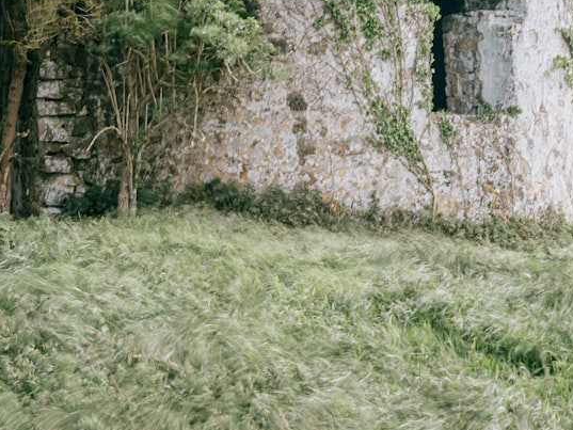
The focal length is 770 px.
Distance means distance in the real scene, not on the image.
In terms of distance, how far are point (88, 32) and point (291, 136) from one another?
2.42 meters

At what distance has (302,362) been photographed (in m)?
4.21

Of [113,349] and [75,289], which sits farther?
[75,289]

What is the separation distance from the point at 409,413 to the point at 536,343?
1402 mm

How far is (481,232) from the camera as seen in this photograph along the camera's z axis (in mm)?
8636

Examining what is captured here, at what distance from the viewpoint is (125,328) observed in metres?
4.45

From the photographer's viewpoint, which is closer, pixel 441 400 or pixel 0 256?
pixel 441 400

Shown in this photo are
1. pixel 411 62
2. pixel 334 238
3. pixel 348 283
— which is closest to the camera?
pixel 348 283

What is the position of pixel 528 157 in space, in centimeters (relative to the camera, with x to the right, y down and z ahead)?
(289, -69, 910)

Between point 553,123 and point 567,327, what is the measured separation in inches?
199

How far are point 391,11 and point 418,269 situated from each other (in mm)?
3785

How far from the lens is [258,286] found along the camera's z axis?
17.8ft

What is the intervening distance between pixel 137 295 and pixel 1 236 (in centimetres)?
155

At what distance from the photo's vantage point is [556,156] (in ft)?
30.9

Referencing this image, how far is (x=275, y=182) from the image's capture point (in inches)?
336

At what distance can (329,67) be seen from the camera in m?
8.61

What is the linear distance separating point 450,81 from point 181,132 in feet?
11.1

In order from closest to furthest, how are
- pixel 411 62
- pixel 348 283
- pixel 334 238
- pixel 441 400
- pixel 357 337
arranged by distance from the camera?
1. pixel 441 400
2. pixel 357 337
3. pixel 348 283
4. pixel 334 238
5. pixel 411 62

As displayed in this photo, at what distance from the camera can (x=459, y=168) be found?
889 centimetres

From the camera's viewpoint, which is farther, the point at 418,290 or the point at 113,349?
the point at 418,290

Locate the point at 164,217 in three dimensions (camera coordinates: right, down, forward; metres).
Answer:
(-1.19, 0.02, 7.62)

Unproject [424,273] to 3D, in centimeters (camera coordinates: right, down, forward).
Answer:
(106, 45, 595)

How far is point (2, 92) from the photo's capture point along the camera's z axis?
28.7 ft
